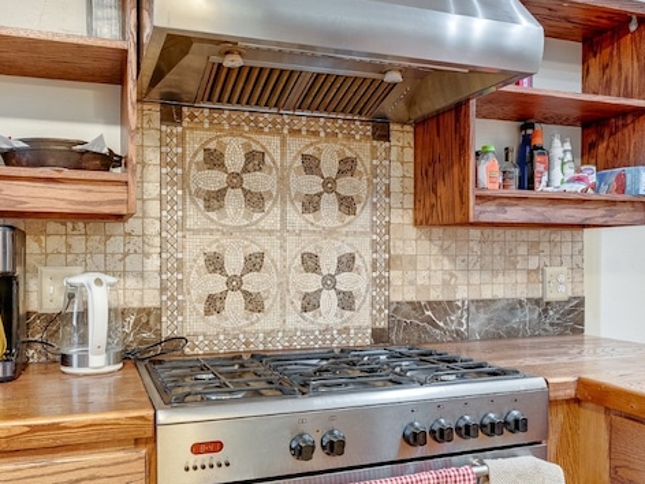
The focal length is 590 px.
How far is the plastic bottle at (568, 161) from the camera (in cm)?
209.4
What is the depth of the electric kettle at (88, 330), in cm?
148.1
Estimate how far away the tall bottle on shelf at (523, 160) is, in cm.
208.2
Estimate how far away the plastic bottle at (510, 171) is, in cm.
205.1
